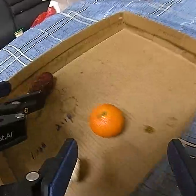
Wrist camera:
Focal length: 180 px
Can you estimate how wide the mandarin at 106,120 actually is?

37 mm

